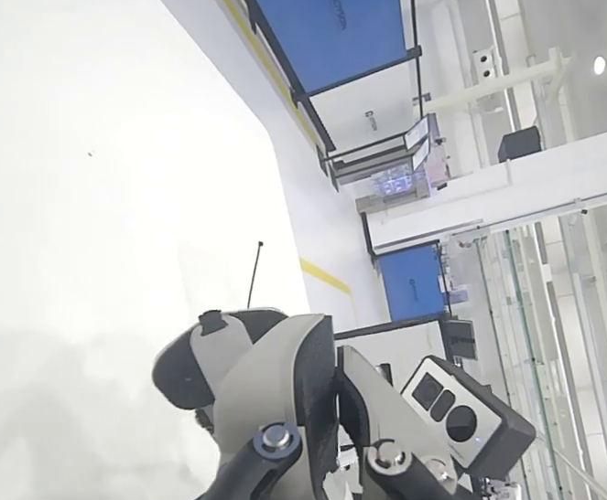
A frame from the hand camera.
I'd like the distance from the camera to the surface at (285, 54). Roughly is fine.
10 feet

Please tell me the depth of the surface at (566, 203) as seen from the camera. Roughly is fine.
11 feet

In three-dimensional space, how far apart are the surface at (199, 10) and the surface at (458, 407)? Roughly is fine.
8 feet

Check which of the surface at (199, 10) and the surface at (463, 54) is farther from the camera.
The surface at (463, 54)

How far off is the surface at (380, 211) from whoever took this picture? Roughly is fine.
14 feet

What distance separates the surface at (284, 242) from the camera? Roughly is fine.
2 feet

